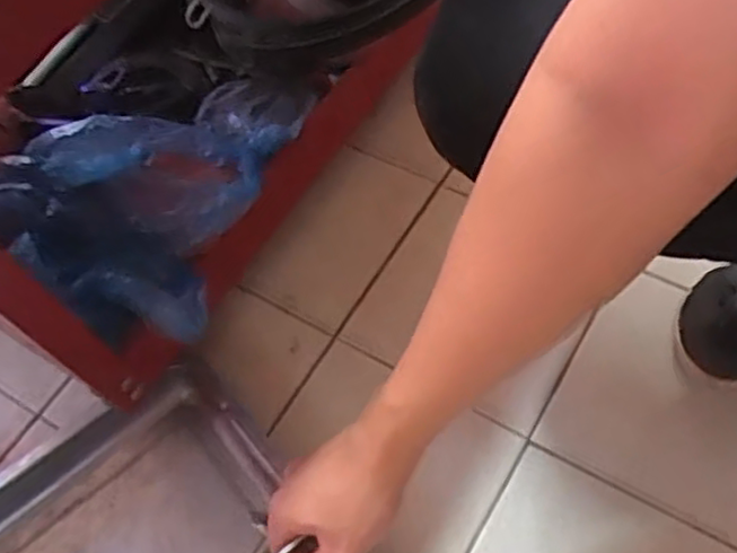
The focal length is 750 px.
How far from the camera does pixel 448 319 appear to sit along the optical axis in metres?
0.35

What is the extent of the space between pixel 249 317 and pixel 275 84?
0.743 feet

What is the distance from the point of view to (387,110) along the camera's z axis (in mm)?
760

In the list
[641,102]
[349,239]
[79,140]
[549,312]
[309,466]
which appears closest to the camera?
[641,102]

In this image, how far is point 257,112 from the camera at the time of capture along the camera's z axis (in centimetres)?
69.7

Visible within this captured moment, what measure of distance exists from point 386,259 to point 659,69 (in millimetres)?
491

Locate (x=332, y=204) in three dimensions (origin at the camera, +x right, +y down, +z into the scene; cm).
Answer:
(-3.6, -7.2, 75.5)

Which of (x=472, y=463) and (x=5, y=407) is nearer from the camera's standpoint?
(x=472, y=463)

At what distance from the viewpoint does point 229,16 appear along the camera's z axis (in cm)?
69.5

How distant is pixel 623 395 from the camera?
0.64m

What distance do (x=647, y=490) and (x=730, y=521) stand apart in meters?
0.07

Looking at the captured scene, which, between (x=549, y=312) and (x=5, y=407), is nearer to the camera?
(x=549, y=312)

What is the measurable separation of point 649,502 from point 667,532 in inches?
1.01

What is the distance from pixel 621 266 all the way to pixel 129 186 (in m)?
0.41

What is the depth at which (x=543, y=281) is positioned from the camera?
32.0 cm

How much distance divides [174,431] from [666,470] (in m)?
0.42

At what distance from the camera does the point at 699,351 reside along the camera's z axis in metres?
0.61

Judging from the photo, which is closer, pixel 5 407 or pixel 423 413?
pixel 423 413

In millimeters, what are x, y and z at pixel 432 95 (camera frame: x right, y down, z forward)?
(33, -94, 388)

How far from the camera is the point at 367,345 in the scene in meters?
0.68

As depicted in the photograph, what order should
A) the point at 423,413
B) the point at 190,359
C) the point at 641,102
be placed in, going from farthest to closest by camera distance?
the point at 190,359
the point at 423,413
the point at 641,102

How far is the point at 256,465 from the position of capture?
615 millimetres

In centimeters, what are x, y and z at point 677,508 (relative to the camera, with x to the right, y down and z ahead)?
(25.0, 18.7, 59.7)
